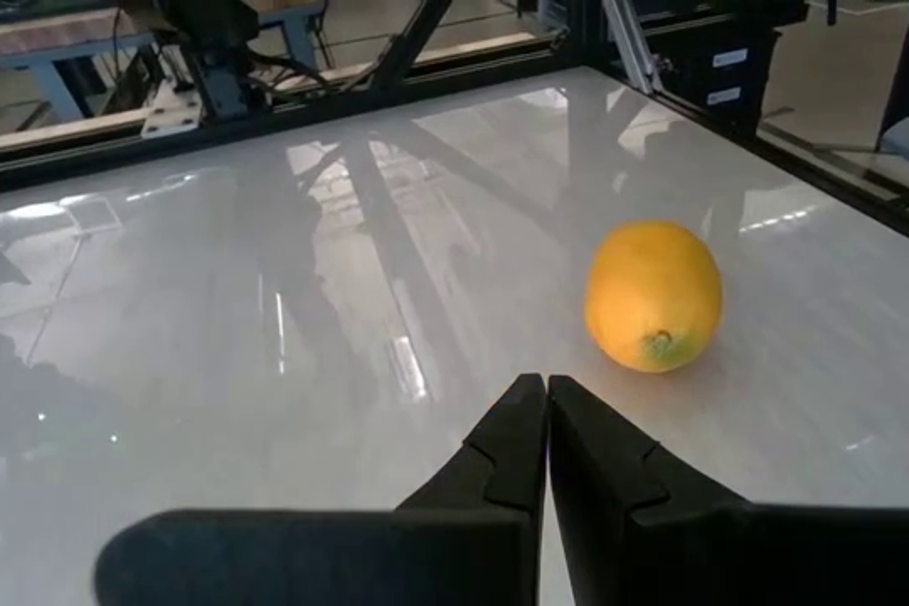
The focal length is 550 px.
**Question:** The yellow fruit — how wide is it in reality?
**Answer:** 0.053 m

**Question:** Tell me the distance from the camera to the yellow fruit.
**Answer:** 0.207 m

